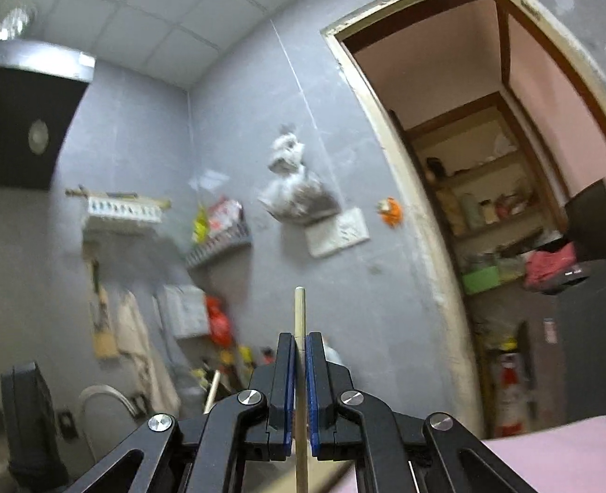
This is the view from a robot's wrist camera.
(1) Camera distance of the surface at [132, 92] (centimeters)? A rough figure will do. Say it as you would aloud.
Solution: One hundred centimetres.
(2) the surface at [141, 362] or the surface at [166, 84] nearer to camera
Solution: The surface at [141, 362].
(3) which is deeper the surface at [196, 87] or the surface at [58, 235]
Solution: The surface at [196, 87].
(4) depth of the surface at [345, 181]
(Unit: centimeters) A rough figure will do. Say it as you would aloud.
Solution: Seventy-seven centimetres.
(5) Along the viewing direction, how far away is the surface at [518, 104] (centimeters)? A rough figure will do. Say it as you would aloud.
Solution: One hundred thirty-one centimetres.
